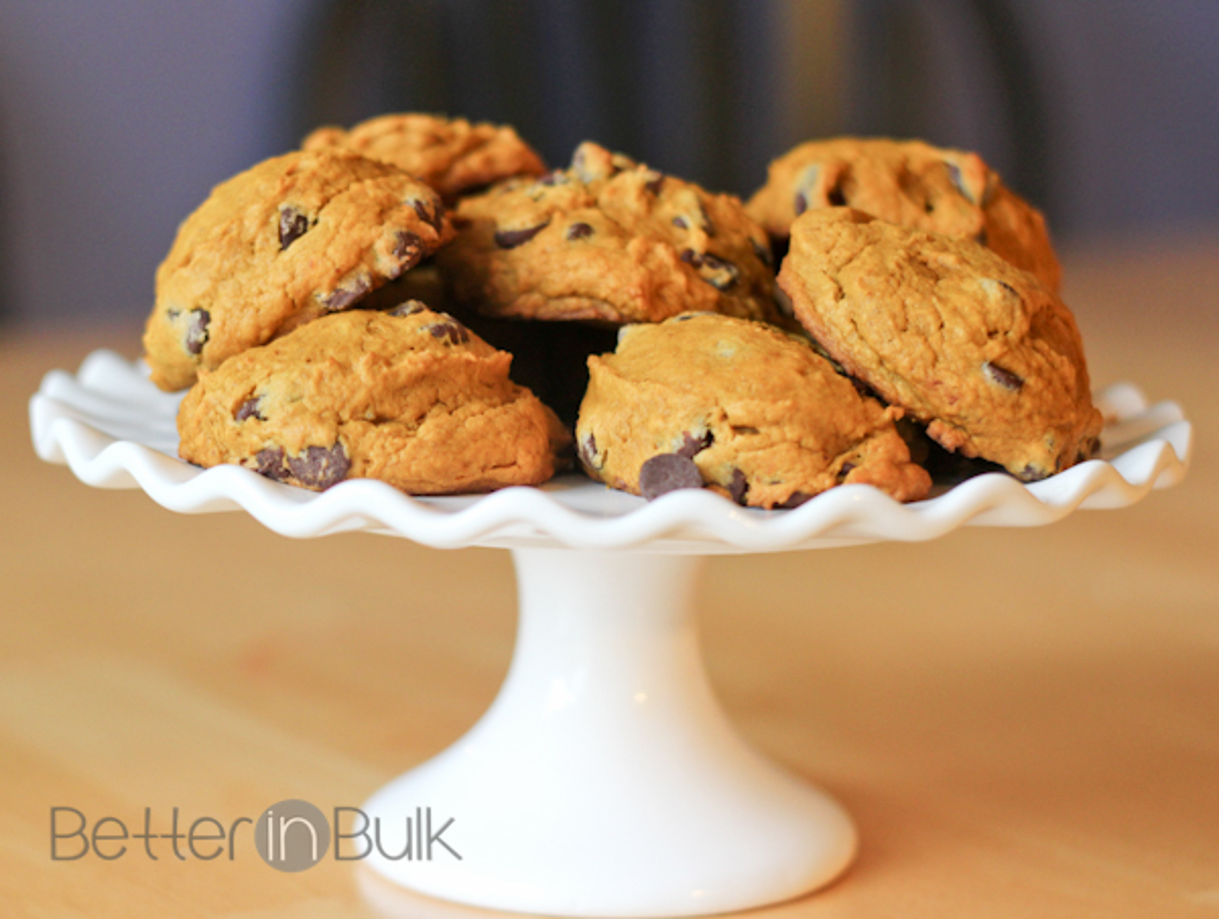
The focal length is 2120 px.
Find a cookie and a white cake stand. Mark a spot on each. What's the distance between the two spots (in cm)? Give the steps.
Cookie: at (374, 409), depth ≈ 40.5 cm
White cake stand: at (600, 653), depth ≈ 48.0 cm
Difference in the image plane ≈ 6.8 cm
Depth difference = 48.0 − 40.5 = 7.5 cm
Straight-line distance = √(difference in the image plane² + depth difference²) = √(6.8² + 7.5²) = 10.1 cm
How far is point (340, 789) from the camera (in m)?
0.515
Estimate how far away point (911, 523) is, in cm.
37.5
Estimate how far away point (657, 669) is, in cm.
48.3
